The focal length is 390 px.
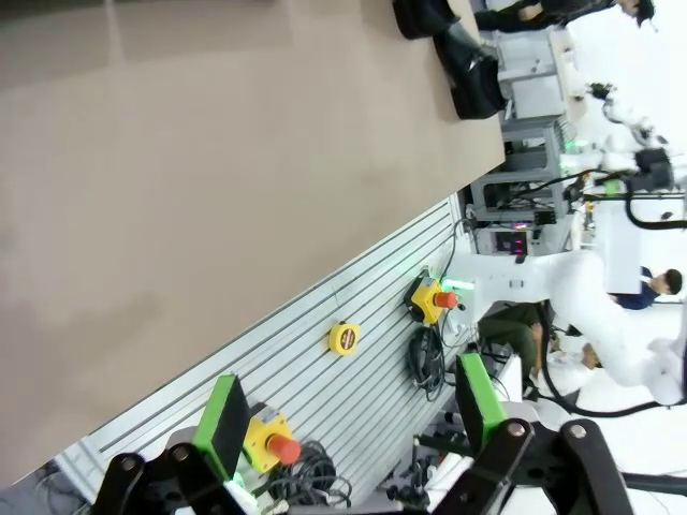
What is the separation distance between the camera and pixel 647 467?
196.5 centimetres

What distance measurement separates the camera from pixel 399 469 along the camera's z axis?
889 millimetres

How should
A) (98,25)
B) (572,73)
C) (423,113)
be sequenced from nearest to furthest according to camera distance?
1. (98,25)
2. (423,113)
3. (572,73)

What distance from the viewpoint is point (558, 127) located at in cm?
240.4

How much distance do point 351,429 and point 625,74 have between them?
11.527ft

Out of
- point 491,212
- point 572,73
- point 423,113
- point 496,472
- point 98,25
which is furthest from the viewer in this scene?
point 491,212

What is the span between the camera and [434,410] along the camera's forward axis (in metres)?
0.999

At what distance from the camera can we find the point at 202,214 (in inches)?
14.16

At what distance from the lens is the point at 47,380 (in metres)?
0.248

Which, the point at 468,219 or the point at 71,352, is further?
the point at 468,219

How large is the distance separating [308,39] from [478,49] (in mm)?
407

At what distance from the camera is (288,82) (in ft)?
1.405

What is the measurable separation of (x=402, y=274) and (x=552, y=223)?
2.231 m

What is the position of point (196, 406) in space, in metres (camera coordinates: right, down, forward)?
(-0.213, 0.204, 0.505)

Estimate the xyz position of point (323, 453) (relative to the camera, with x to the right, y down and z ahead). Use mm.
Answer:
(-42, 358, 676)

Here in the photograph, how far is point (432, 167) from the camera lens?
677 millimetres

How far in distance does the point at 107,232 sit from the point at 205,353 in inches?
6.05

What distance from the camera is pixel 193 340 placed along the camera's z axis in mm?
358

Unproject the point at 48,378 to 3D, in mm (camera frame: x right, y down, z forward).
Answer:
(-248, 96, 249)

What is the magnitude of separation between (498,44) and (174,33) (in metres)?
4.097

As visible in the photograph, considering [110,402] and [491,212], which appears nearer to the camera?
[110,402]

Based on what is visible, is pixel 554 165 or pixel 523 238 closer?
pixel 554 165

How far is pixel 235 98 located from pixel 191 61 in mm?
64
